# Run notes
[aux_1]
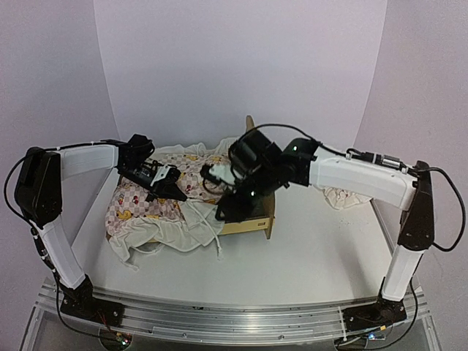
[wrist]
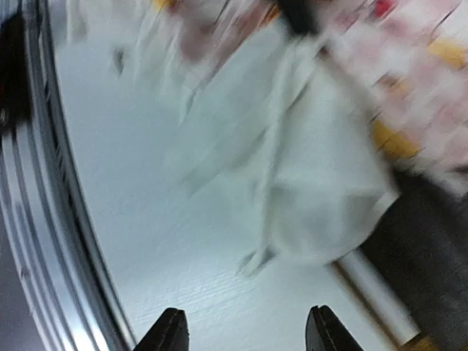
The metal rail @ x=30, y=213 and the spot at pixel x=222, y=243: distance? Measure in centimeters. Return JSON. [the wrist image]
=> {"result_cm": 24.1}
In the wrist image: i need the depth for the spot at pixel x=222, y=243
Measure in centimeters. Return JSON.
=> {"result_cm": 31.2}
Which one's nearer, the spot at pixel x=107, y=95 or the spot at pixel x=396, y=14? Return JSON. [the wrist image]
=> {"result": "spot at pixel x=396, y=14"}
